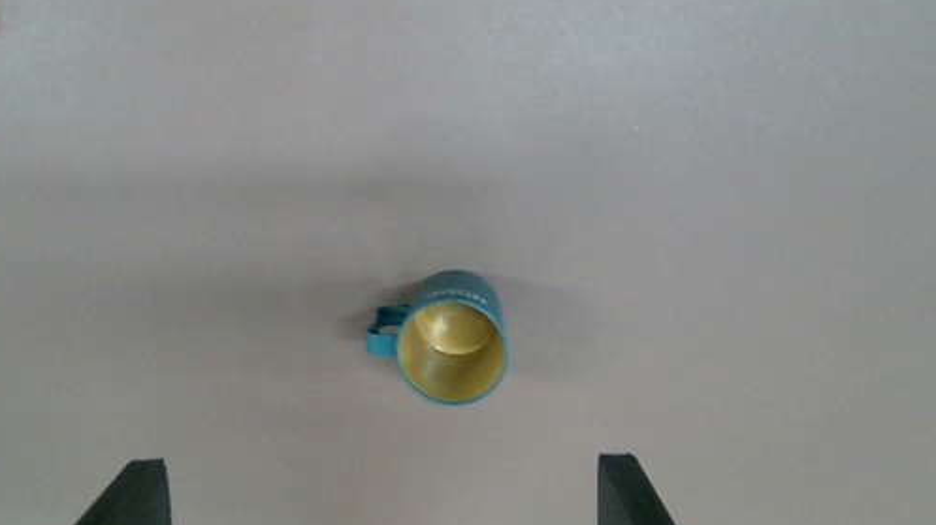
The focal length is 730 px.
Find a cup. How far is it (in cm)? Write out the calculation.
Pixel: (447, 341)
Edge pixels: (409, 382), (489, 284)
Size in the image = √((489 - 409)² + (382 - 284)²) = 127 px
Physical size ≈ 10.3 cm
Distance = focal length × physical size / size in the image = 730 × 10.3 / 127 = 59.2 cm
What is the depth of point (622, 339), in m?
0.61
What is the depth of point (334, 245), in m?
0.61
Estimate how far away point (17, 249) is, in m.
0.63
